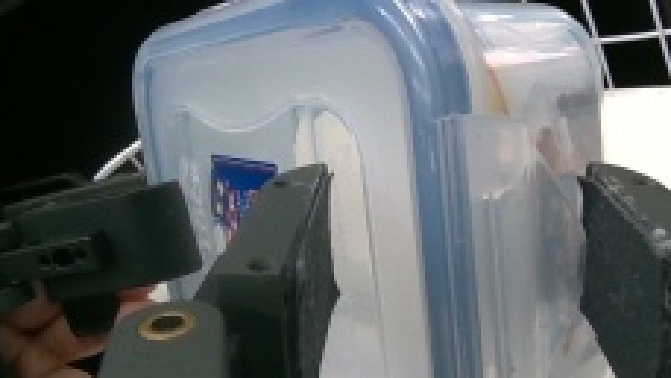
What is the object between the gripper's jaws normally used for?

It is normally used for storing food or other small items.

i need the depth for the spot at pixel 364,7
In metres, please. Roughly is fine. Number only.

0.10

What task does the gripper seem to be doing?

Grasping a plastic container

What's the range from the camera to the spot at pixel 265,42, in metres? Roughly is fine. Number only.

0.13

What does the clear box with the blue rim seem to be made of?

It seems to be made of translucent plastic.

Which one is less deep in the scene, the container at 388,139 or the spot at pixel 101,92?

container at 388,139

